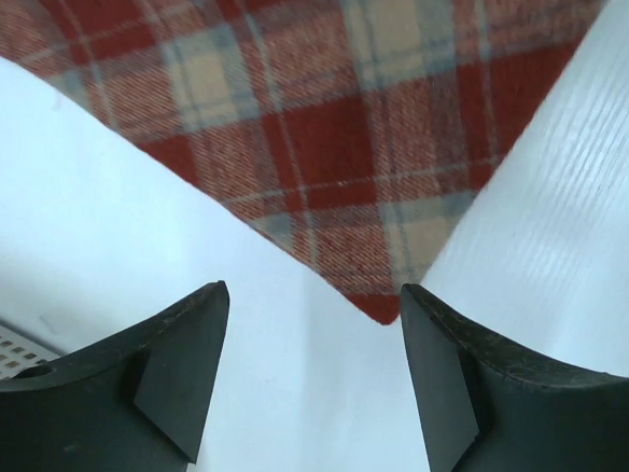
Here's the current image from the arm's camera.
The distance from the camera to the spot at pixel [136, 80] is 21 cm.
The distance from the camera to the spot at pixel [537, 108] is 16 cm.
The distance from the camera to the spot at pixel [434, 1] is 16 cm.
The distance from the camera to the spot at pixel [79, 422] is 6 cm.
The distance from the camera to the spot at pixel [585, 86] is 15 cm.
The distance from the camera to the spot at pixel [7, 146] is 26 cm.
